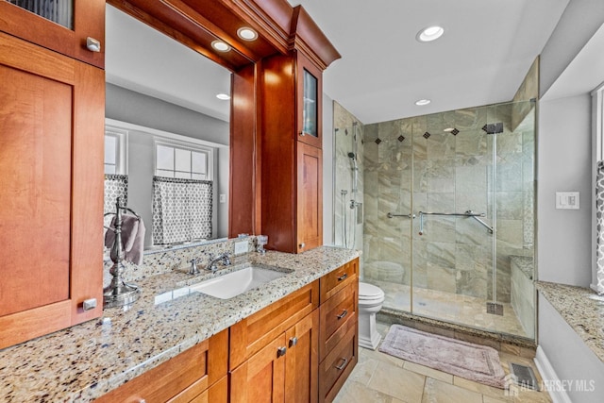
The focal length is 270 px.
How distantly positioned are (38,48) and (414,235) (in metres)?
3.64

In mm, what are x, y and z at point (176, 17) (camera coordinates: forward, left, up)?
(1344, 633, 932)

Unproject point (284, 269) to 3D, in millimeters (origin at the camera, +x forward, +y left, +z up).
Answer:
(1453, 96, -372)

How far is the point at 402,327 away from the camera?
2.60 metres

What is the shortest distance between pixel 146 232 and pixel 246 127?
94 centimetres

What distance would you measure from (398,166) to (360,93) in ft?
4.17

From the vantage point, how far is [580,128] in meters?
1.79

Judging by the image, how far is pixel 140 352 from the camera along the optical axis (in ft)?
2.17

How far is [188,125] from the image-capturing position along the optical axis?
1.51 metres

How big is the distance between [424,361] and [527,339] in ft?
2.91

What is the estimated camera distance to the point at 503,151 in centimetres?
287

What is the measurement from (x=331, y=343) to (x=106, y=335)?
1.20 metres

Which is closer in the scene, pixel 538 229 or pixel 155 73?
pixel 155 73

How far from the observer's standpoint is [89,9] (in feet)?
2.77

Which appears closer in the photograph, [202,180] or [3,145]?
[3,145]

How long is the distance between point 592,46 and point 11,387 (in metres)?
2.44

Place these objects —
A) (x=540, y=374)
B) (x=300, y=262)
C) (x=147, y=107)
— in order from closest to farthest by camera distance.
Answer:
(x=147, y=107), (x=300, y=262), (x=540, y=374)

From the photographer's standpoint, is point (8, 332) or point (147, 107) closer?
point (8, 332)

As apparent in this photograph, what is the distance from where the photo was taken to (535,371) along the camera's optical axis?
1944 millimetres

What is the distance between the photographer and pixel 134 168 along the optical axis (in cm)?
125

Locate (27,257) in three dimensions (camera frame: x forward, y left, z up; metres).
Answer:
(0.73, 0.75, -0.15)

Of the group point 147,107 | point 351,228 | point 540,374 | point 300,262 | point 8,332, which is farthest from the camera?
point 351,228

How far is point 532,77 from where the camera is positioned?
81.7 inches
